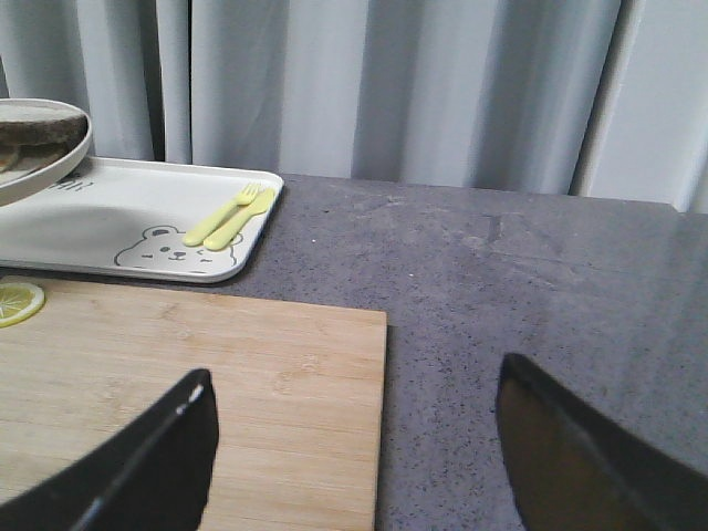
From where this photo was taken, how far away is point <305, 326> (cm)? 42.6
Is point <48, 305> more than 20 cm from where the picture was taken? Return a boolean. true
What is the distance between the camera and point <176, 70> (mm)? 712
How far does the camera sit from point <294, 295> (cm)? 49.2
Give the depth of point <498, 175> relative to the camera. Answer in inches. 30.2
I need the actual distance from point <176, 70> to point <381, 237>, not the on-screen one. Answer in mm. 356
